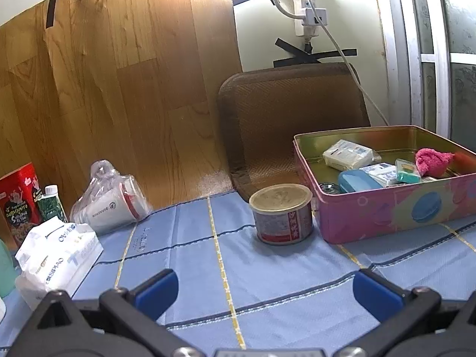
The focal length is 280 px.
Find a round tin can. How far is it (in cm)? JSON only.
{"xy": [283, 215], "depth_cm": 34.5}
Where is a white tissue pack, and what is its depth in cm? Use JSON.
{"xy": [58, 256], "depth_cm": 31.0}
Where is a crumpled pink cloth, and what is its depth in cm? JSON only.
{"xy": [433, 161], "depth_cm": 43.9}
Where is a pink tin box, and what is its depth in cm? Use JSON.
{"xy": [405, 211], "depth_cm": 33.1}
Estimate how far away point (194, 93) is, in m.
0.534
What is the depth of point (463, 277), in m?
0.253
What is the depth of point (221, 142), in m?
0.593
